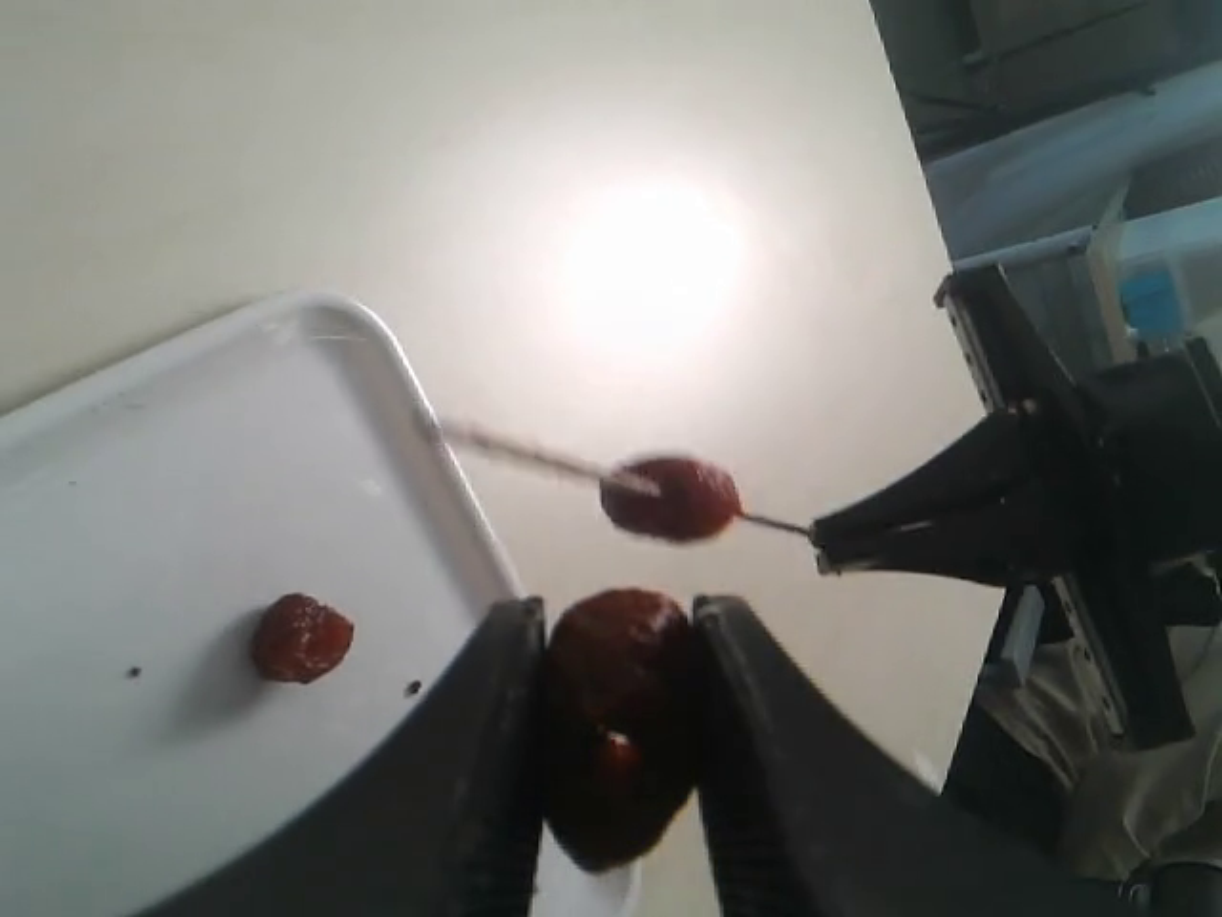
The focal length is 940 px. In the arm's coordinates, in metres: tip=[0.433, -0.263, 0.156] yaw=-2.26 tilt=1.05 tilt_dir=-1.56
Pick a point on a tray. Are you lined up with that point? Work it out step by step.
Tray: at (191, 495)
Going straight down, the gripper lands at: (28, 651)
Error right in the picture ≈ 0.035 m
Error up in the picture ≈ 0.041 m
Picture right, in the arm's axes = (cos(yaw), sin(yaw)) = (cos(-2.26), sin(-2.26)) = (-0.636, -0.772)
Picture up, in the arm's axes = (-sin(yaw), cos(yaw)) = (0.772, -0.636)
Move = error right × picture right + error up × picture up = 0.035 × (-0.636, -0.772) + 0.041 × (0.772, -0.636) = (0.009, -0.053) m
New position = tip + move = (0.433, -0.263) + (0.009, -0.053) = (0.442, -0.316) m
Distance to move = √(0.009² + (-0.053)²) = 0.054 m
Lined up (within 0.02 m)? 0.054 ≥ 0.02, so no
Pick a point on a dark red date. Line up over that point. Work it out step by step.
Dark red date: at (615, 719)
Going straight down, the gripper lands at: (28, 651)
Error right in the picture ≈ -0.017 m, after correcting for the viewing angle (in raw pixels, the point is right of the landing spot)
Error up in the picture ≈ -0.005 m
Picture right, in the arm's axes = (cos(yaw), sin(yaw)) = (cos(-2.26), sin(-2.26)) = (-0.636, -0.772)
Picture up, in the arm's axes = (-sin(yaw), cos(yaw)) = (0.772, -0.636)
Move = error right × picture right + error up × picture up = -0.017 × (-0.636, -0.772) + (-0.005) × (0.772, -0.636) = (0.007, 0.016) m
New position = tip + move = (0.433, -0.263) + (0.007, 0.016) = (0.440, -0.247) m
Distance to move = √(0.007² + 0.016²) = 0.017 m
Lined up to begin with (within 0.02 m)? 0.017 < 0.02, so yes
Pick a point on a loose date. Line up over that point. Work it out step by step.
Loose date: at (304, 639)
Going straight down, the gripper lands at: (28, 651)
Error right in the picture ≈ 0.060 m
Error up in the picture ≈ 0.003 m
Picture right, in the arm's axes = (cos(yaw), sin(yaw)) = (cos(-2.26), sin(-2.26)) = (-0.636, -0.772)
Picture up, in the arm's axes = (-sin(yaw), cos(yaw)) = (0.772, -0.636)
Move = error right × picture right + error up × picture up = 0.060 × (-0.636, -0.772) + 0.003 × (0.772, -0.636) = (-0.036, -0.048) m
New position = tip + move = (0.433, -0.263) + (-0.036, -0.048) = (0.397, -0.311) m
Distance to move = √((-0.036)² + (-0.048)²) = 0.060 m
Lined up to begin with (within 0.02 m)? 0.060 ≥ 0.02, so no
